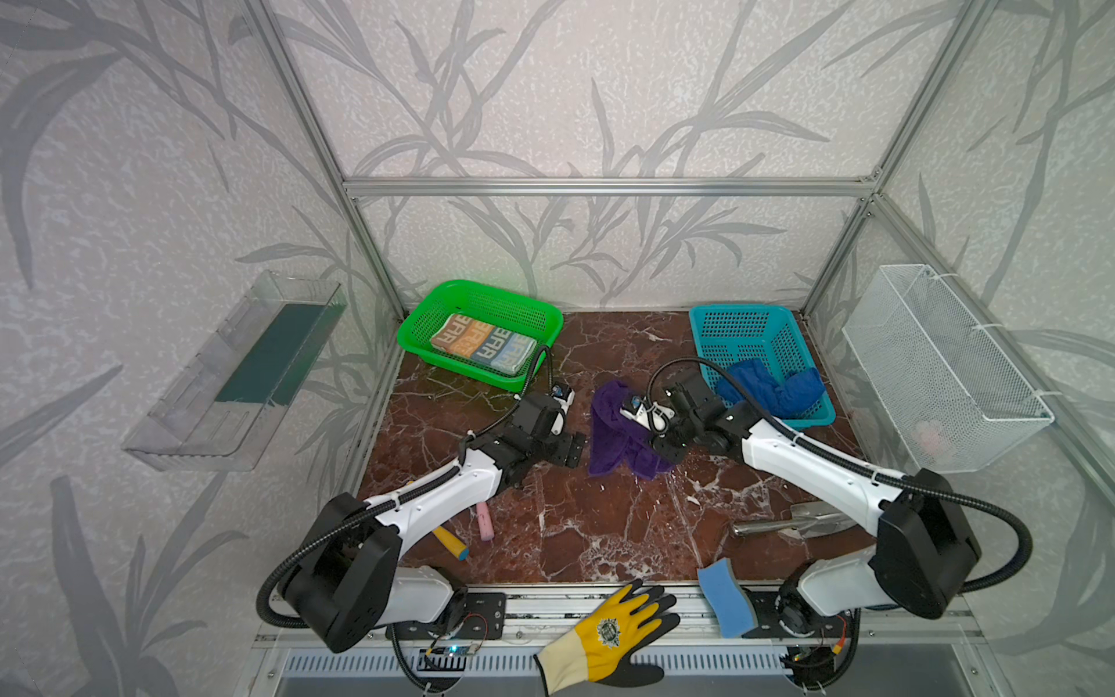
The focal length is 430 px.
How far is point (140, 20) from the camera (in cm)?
54.9
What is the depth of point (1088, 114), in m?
0.586
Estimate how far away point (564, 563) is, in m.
0.815
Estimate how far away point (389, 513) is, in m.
0.461
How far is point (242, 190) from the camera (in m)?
0.715
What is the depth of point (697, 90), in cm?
84.2
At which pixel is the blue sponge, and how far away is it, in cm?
(731, 606), 72.7 cm
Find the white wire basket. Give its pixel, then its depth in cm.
(958, 387), 63.4 cm
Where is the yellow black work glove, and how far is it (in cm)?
(602, 650), 69.9 cm
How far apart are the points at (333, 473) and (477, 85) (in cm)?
87.7
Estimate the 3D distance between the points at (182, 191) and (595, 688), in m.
0.966
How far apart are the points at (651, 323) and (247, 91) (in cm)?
97.8
